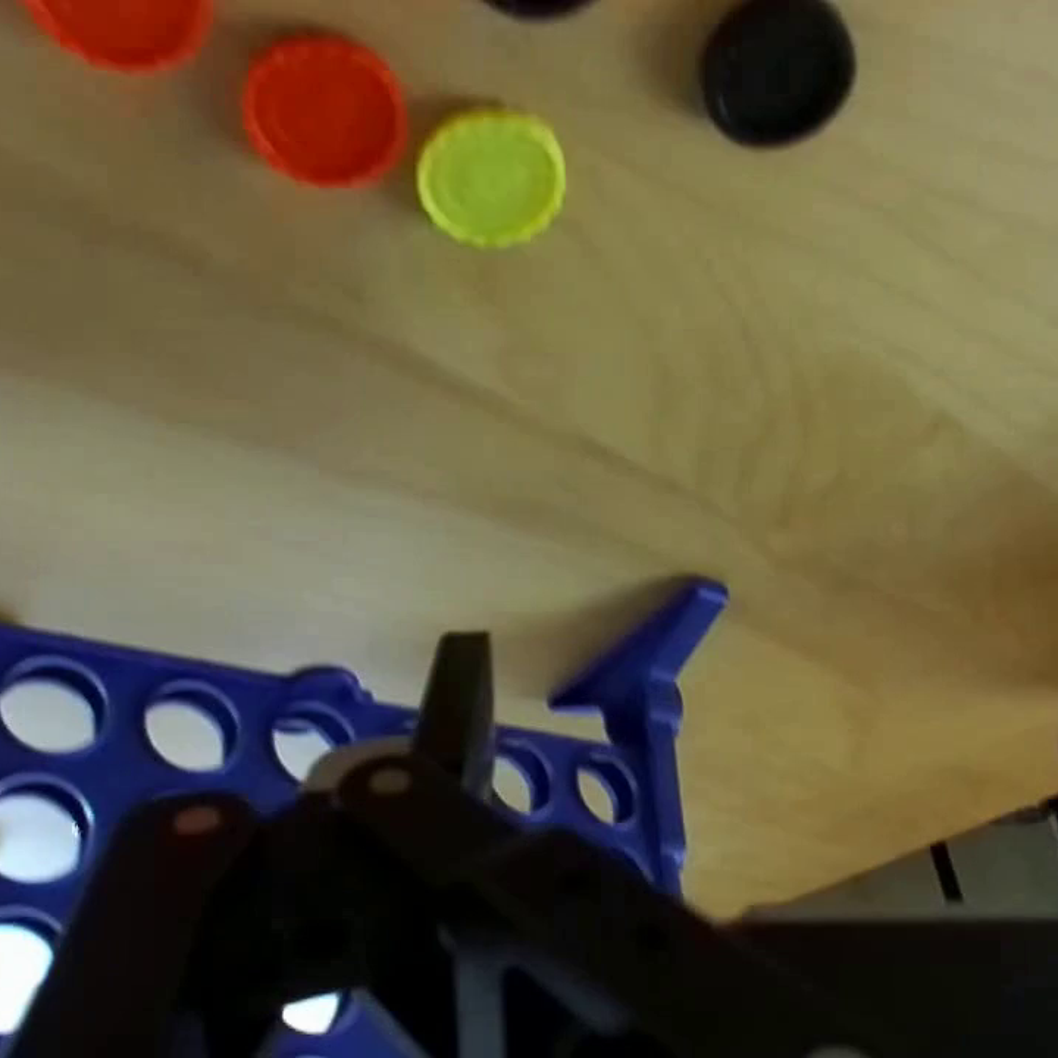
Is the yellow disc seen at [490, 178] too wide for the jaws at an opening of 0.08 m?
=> No.
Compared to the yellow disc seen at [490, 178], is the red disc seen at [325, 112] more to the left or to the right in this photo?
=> Left.
